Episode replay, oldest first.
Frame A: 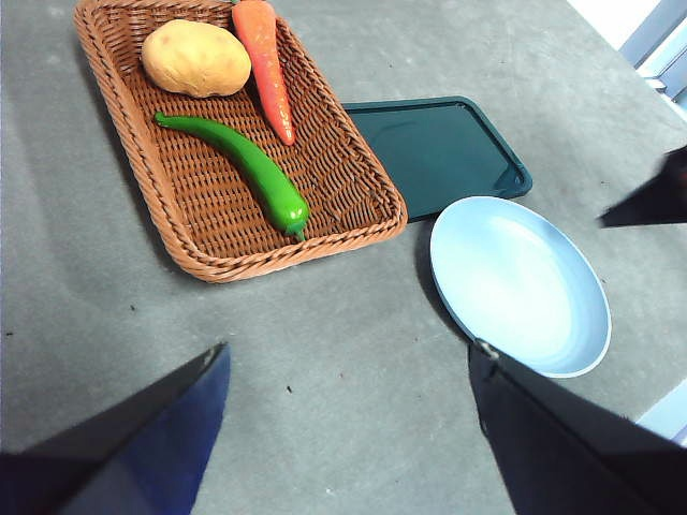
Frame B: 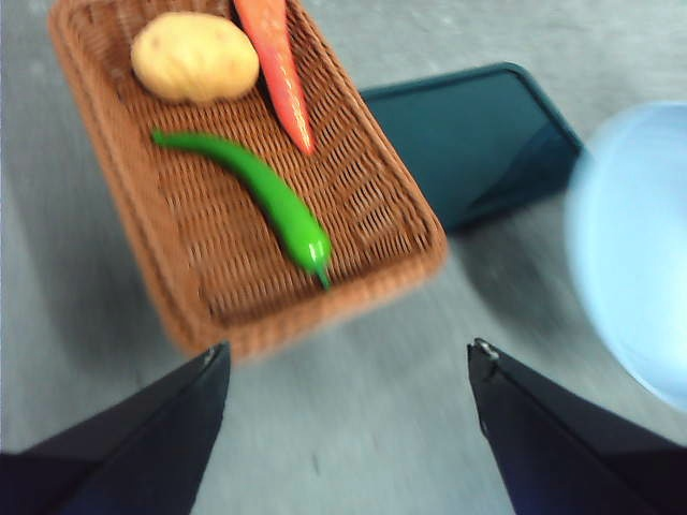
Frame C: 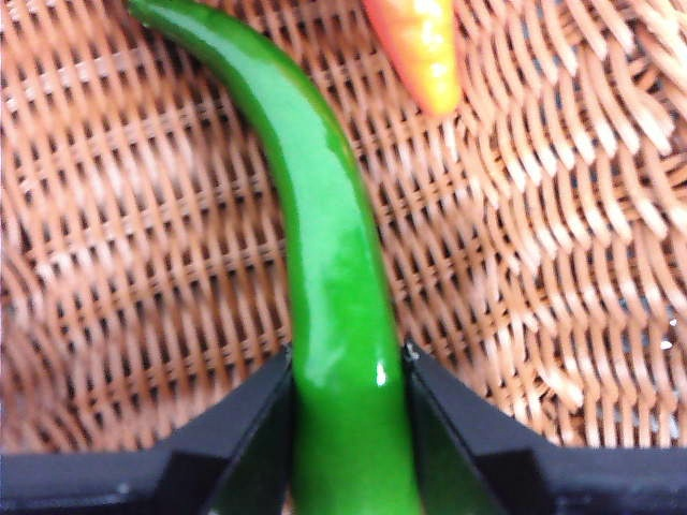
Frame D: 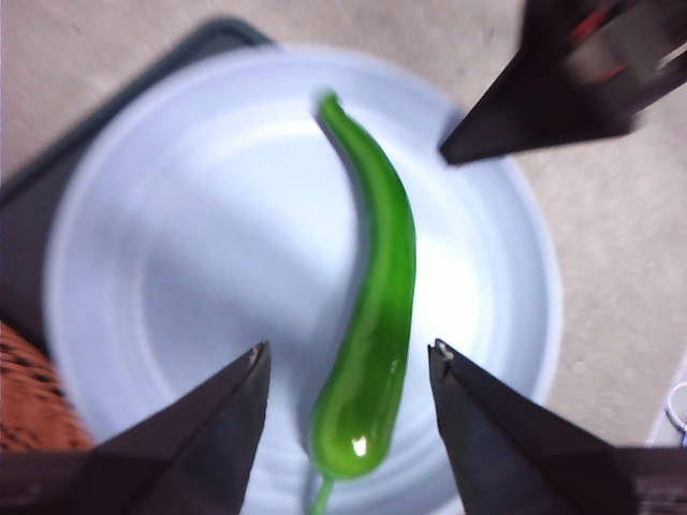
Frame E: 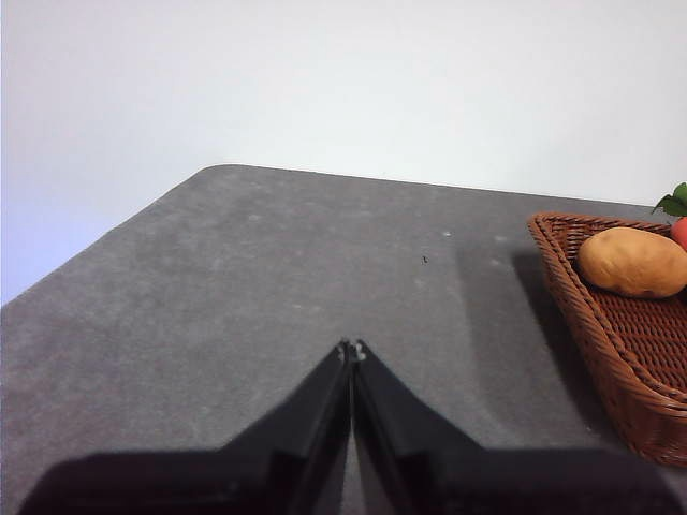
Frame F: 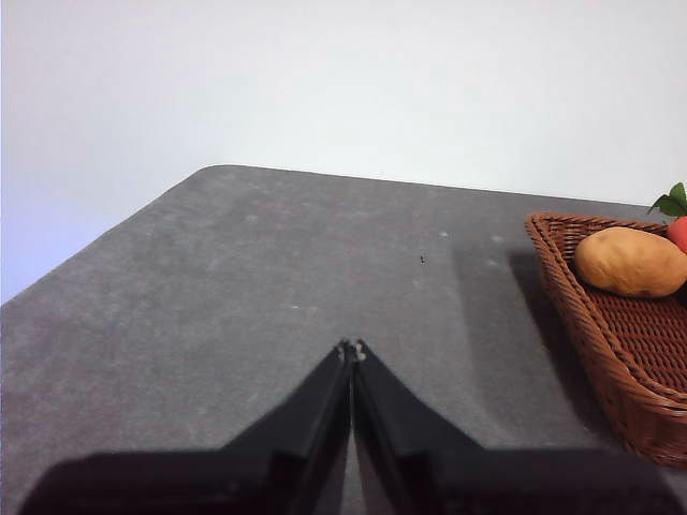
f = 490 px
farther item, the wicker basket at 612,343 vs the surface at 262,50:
The surface at 262,50
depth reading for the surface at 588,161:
72.4 cm
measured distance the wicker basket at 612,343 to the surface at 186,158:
66.3 cm
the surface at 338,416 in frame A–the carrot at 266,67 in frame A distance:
31.8 cm
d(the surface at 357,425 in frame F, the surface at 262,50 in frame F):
68.2 cm
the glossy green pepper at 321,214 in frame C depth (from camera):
10.8 cm
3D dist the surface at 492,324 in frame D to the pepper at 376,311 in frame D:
9.0 cm
